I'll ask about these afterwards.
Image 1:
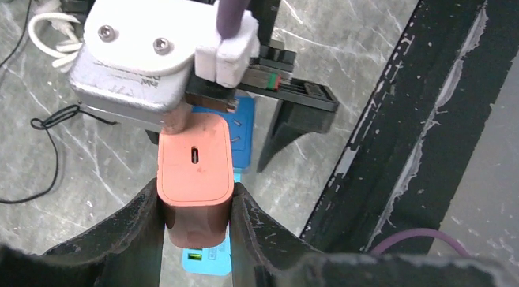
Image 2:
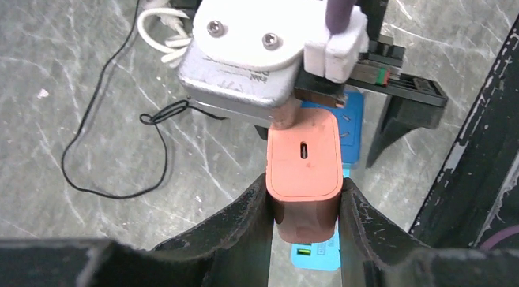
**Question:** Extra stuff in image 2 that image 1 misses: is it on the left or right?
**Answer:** Left.

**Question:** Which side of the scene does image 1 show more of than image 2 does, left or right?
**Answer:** Right.

